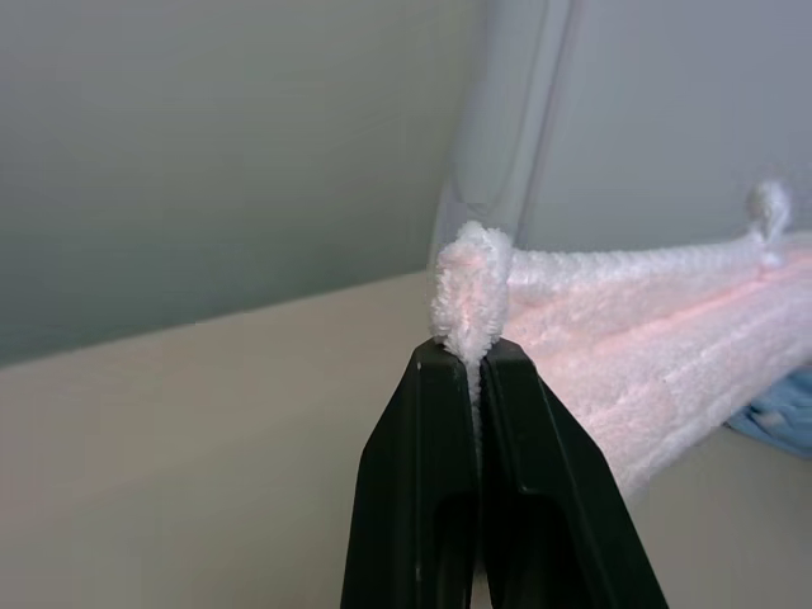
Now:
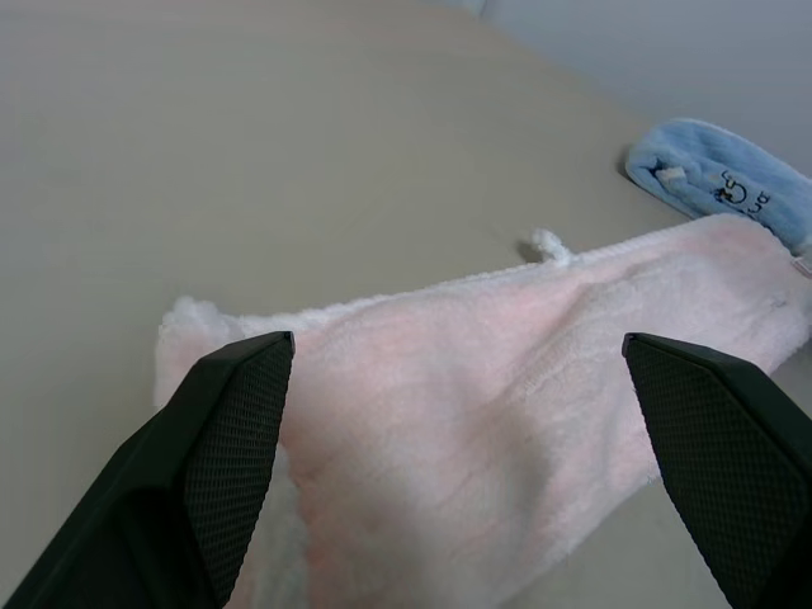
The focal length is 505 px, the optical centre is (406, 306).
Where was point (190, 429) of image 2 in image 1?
on the gripper
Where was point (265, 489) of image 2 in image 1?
on the gripper
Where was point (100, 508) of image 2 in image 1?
on the gripper
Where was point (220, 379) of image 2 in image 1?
on the gripper
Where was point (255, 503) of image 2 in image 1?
on the gripper
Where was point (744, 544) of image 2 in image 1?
on the gripper
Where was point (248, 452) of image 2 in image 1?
on the gripper
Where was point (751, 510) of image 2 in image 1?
on the gripper
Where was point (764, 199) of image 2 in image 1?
out of view
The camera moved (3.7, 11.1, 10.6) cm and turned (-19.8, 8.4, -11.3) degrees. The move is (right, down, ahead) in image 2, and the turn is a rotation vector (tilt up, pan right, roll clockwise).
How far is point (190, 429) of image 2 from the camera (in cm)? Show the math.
Same point in image 1: it moves with the camera, so can't triangulate
Estimated depth ≈ 6.4 cm
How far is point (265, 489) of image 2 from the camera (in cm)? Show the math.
Same point in image 1: it moves with the camera, so can't triangulate
Estimated depth ≈ 8.8 cm
